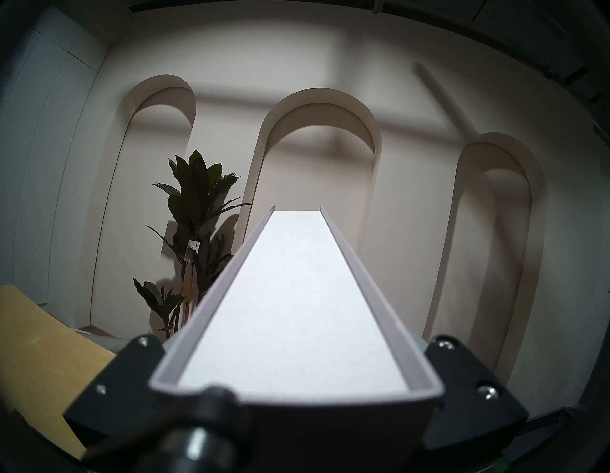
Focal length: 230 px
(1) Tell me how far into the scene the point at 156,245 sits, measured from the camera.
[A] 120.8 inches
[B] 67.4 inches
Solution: [B]
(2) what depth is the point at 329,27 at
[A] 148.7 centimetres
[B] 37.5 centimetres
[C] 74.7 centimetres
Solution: [A]
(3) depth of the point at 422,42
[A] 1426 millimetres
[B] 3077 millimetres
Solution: [A]
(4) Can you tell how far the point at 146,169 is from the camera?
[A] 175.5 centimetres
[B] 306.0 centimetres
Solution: [A]
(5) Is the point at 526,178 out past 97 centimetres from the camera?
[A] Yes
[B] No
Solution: [A]
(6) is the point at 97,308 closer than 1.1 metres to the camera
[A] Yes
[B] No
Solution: [B]
